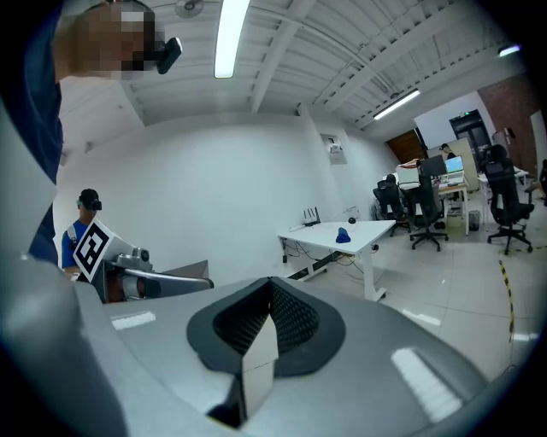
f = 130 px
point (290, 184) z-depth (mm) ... 1834
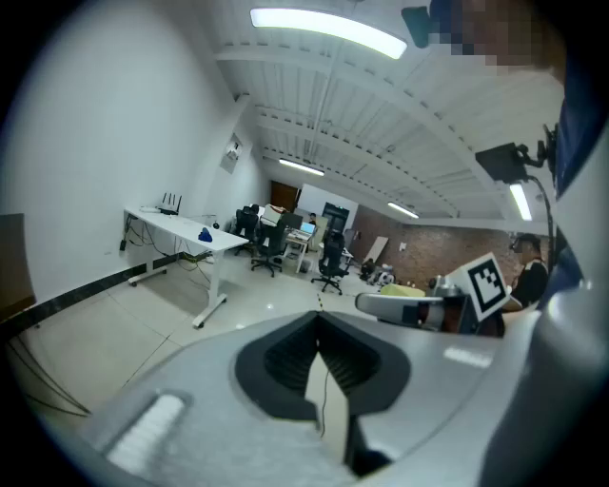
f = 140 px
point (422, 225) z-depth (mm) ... 4101
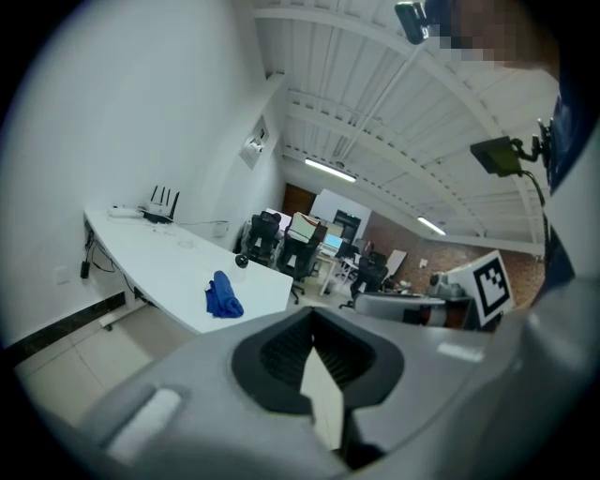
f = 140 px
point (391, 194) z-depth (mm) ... 3494
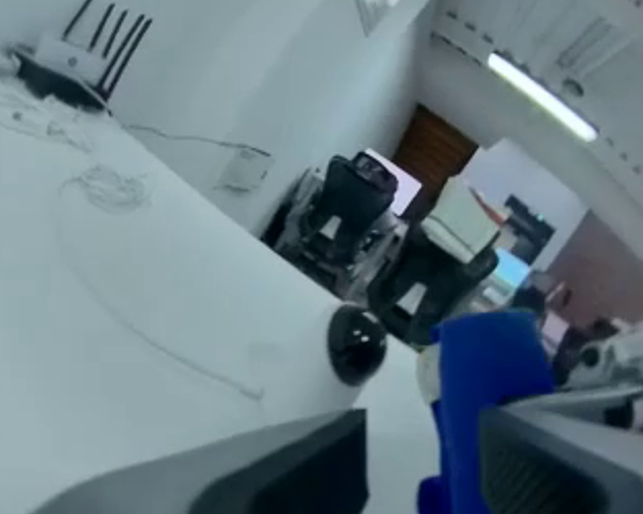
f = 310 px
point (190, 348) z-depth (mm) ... 262
